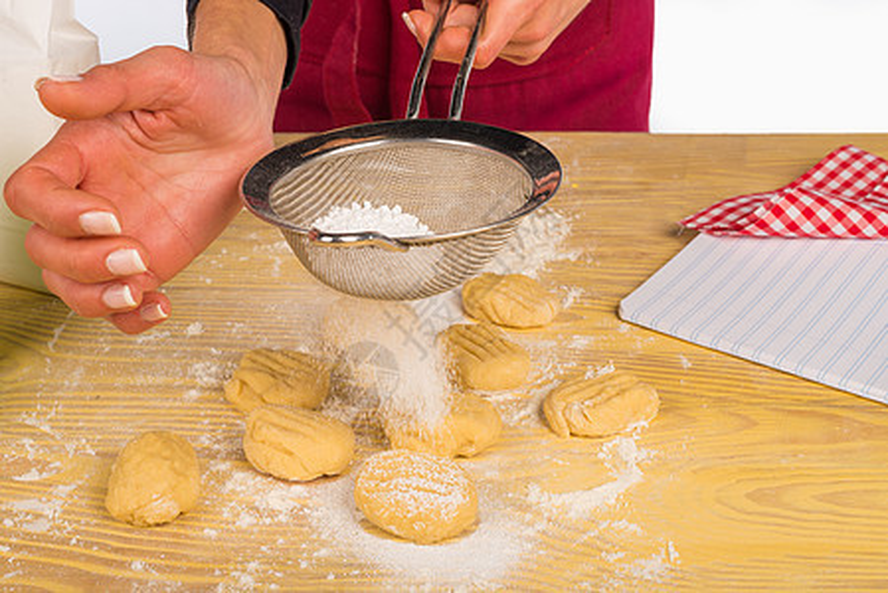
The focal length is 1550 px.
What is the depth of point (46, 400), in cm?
72.3
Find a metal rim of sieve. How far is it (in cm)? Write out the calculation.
Position in the image: (388, 135)
Edges: (242, 182), (558, 163)
Apparent size = sqrt((558 - 242)**2 + (182 - 163)**2) = 317 px
Actual size ~ 14.9 cm
Depth = focal length * actual size / apparent size = 1550 * 14.9 / 317 = 72.9 cm
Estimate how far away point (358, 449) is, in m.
0.69
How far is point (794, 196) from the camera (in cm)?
82.5
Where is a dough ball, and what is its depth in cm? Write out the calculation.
Position in the image: (416, 495)
Edges: (356, 481), (477, 510)
Apparent size = sqrt((477 - 356)**2 + (510 - 481)**2) = 124 px
Actual size ~ 5.1 cm
Depth = focal length * actual size / apparent size = 1550 * 5.1 / 124 = 63.7 cm
